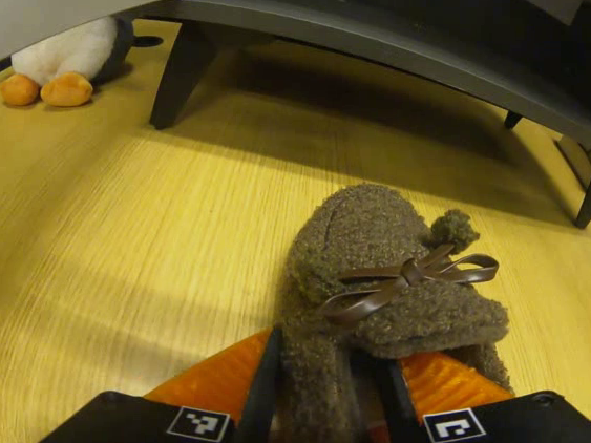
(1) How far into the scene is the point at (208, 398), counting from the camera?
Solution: The point at (208, 398) sits about 84mm away.
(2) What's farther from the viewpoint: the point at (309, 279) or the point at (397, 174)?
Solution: That's the point at (397, 174).
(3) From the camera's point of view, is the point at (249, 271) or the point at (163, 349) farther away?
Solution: The point at (249, 271) sits farther back.
